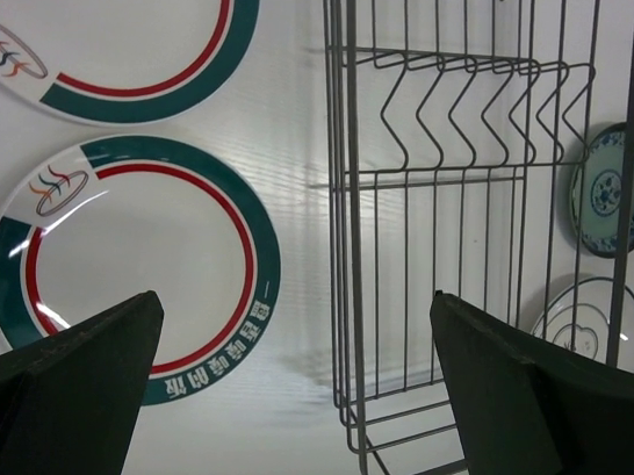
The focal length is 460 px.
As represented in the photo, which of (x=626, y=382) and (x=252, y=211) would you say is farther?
(x=252, y=211)

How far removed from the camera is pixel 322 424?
0.419m

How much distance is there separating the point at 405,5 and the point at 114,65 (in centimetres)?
23.9

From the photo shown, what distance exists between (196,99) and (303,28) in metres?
0.103

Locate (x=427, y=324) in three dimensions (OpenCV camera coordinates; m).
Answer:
(0.108, 0.085, 0.443)

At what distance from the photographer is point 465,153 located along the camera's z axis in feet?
1.420

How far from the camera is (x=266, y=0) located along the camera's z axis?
1.135ft

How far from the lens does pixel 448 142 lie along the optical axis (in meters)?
0.424

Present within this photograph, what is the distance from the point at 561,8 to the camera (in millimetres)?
428

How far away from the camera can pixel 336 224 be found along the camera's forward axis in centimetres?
39.3

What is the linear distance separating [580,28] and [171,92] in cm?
41.5

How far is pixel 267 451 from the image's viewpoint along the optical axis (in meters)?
0.403

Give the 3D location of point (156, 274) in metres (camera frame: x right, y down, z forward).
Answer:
(-0.123, 0.028, 0.345)

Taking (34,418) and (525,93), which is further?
(525,93)

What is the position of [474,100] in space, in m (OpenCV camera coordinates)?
(0.148, -0.129, 0.429)

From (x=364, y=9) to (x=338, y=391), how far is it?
33.3 centimetres

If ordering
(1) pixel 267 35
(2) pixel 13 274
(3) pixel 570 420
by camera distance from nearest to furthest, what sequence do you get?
(3) pixel 570 420 < (2) pixel 13 274 < (1) pixel 267 35

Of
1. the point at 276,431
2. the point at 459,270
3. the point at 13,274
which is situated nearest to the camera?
the point at 13,274

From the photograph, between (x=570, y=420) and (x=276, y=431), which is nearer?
(x=570, y=420)

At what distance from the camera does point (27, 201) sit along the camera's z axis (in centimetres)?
30.3

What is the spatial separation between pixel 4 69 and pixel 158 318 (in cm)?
24.3

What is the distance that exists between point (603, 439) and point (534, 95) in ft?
1.527

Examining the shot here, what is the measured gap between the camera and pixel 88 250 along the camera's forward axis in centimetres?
32.5
